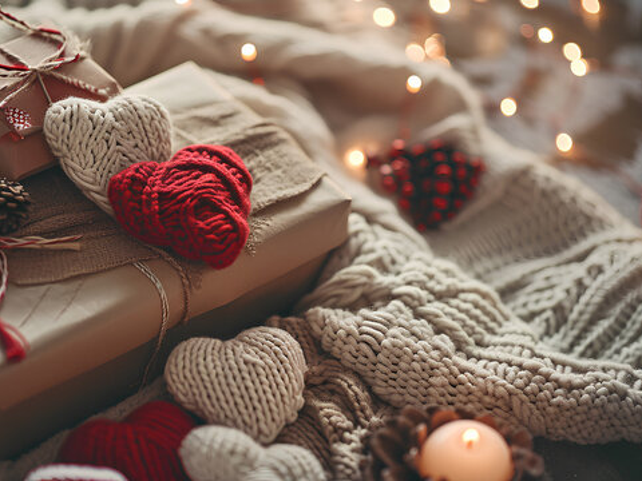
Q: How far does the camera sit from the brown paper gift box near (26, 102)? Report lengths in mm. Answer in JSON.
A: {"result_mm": 558}
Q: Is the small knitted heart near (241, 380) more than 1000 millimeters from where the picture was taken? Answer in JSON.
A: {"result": false}
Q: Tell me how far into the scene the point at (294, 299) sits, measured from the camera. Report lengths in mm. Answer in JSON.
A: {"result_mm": 643}
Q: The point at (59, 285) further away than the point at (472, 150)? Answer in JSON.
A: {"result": false}
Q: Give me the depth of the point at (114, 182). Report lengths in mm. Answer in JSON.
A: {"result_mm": 536}
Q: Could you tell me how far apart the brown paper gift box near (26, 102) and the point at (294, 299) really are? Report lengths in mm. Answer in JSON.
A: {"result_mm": 216}
